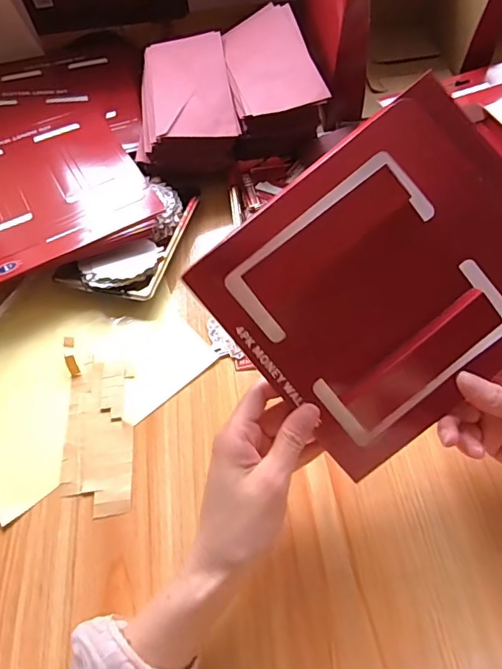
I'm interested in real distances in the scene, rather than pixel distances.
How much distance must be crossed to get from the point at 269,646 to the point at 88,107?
635 millimetres

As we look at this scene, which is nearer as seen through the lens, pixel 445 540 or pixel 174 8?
pixel 445 540

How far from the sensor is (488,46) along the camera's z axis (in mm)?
533

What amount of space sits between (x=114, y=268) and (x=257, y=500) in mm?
287

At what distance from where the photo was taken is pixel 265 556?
0.375 metres

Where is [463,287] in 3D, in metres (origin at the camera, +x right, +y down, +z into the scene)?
(0.151, -0.035, 0.339)

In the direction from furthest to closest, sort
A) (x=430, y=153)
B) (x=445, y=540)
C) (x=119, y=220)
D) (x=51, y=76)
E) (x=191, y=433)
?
1. (x=51, y=76)
2. (x=119, y=220)
3. (x=191, y=433)
4. (x=445, y=540)
5. (x=430, y=153)

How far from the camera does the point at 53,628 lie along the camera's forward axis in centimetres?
36.5

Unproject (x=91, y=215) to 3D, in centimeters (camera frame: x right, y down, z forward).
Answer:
(-17.4, -13.2, 51.4)

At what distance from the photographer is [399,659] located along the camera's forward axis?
1.118 ft

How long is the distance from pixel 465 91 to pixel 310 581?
1.746 ft

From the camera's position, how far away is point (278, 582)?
0.367 m

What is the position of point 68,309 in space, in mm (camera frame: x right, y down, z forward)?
(-189, -29, 501)

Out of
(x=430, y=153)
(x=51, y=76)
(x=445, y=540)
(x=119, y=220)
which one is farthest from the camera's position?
(x=51, y=76)

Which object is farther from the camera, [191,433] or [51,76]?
[51,76]

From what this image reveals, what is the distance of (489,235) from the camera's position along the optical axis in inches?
13.10

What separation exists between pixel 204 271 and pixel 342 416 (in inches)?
5.55

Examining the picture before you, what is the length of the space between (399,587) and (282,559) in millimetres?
85

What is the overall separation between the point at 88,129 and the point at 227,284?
16.15 inches

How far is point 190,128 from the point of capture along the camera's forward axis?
521 millimetres

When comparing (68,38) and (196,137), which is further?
(68,38)

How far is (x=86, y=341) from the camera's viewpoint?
1.573ft

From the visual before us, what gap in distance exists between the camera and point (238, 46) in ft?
1.896
